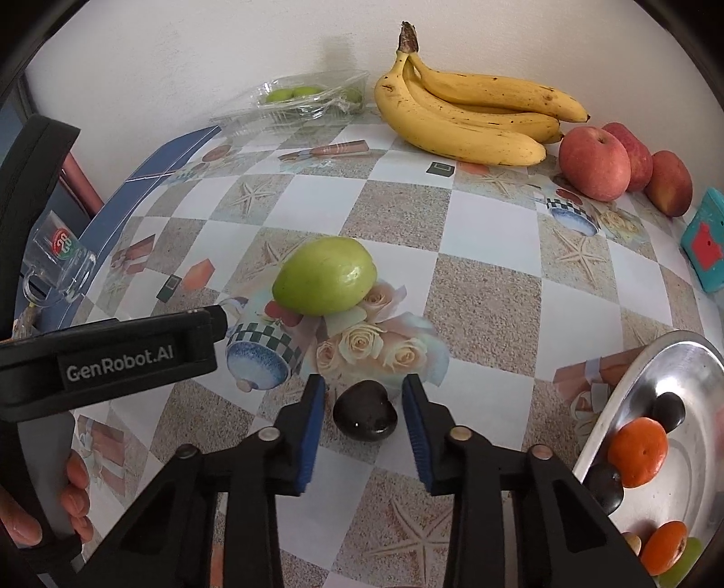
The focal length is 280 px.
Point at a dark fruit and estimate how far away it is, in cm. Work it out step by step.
Location: (363, 413)
Edges: (338, 427), (389, 401)
Span in the image = sqrt((389 - 338)^2 + (427 - 401)^2) = 57 px
Real span: about 2.4 cm
Depth = focal length * real span / span in the image = 280 * 2.4 / 57 = 11.8 cm
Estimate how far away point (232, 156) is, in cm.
28.5
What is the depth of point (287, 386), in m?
0.140
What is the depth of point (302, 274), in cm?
13.1
